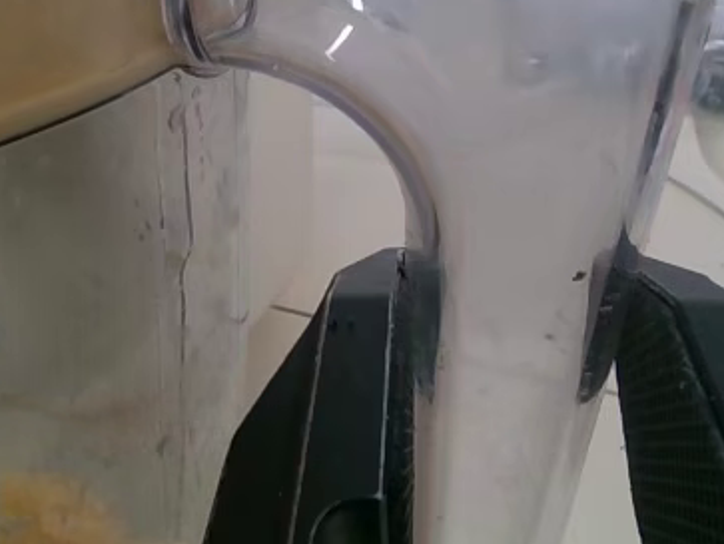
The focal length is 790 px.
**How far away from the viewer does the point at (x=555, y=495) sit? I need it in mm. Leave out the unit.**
104

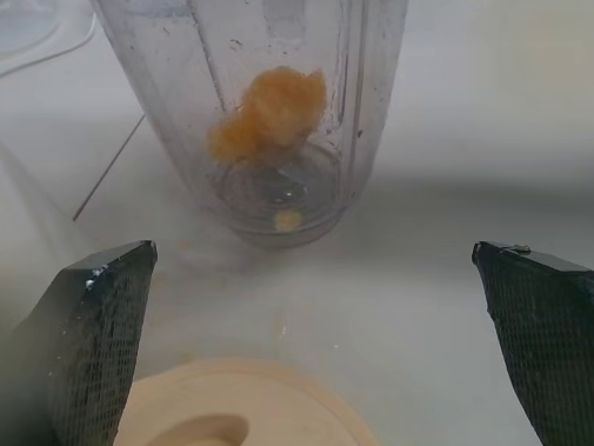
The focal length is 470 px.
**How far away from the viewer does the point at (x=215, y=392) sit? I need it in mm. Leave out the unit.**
179

